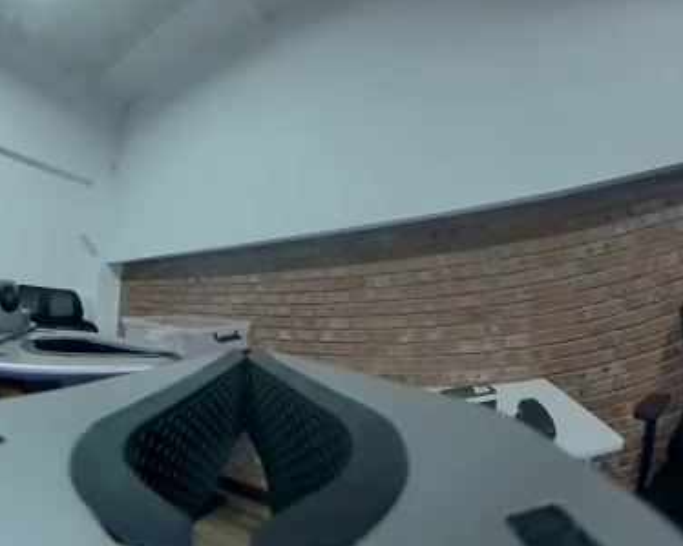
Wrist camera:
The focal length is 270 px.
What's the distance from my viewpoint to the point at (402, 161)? about 1.131 m
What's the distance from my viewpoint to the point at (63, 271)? about 1.437 m
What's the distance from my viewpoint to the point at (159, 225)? about 1.548 m
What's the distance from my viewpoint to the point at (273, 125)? about 1.337 m
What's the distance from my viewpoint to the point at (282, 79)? about 1.345 m
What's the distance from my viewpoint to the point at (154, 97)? about 1.764 m
